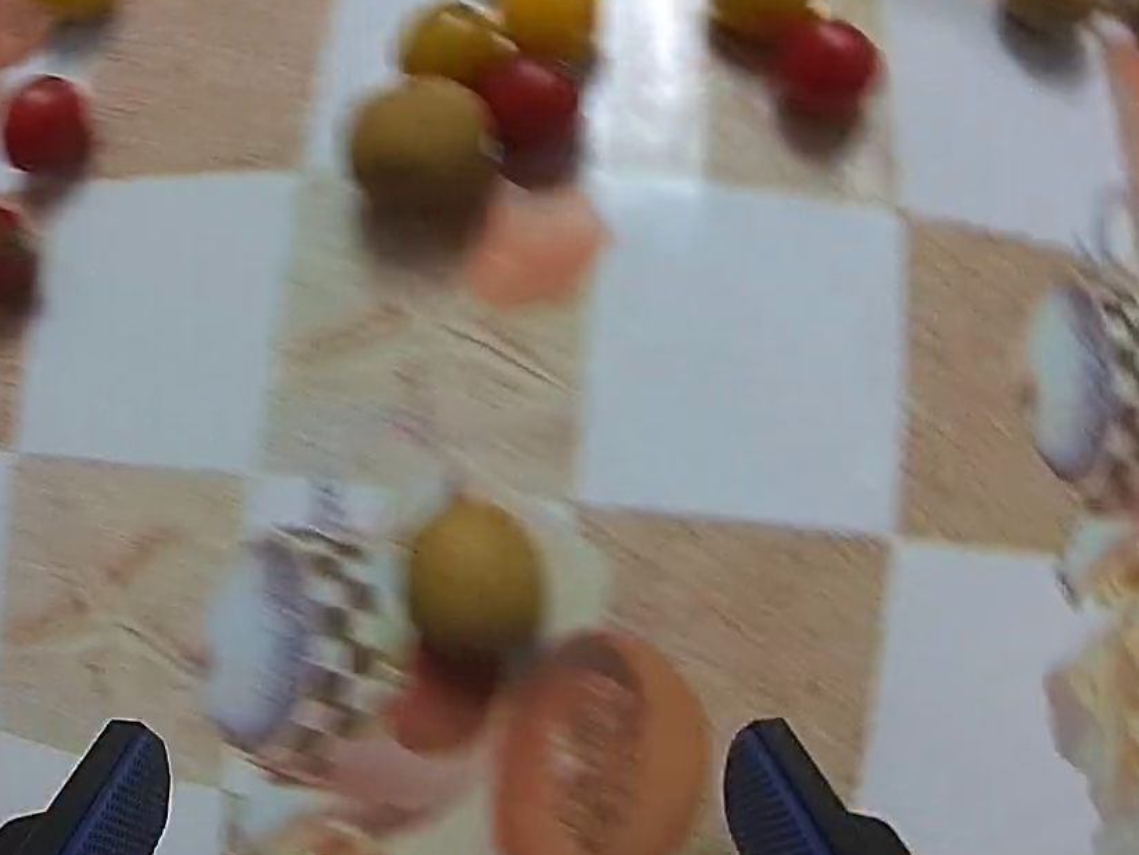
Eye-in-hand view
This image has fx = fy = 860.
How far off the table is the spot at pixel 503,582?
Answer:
0.8 inches
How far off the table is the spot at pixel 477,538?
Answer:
0.8 inches
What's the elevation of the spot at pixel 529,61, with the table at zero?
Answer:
0.7 inches
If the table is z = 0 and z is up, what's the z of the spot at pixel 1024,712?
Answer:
0.0 inches
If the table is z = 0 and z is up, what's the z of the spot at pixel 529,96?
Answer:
0.6 inches
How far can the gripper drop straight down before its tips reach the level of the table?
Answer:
1.2 inches
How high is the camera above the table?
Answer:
6.3 inches
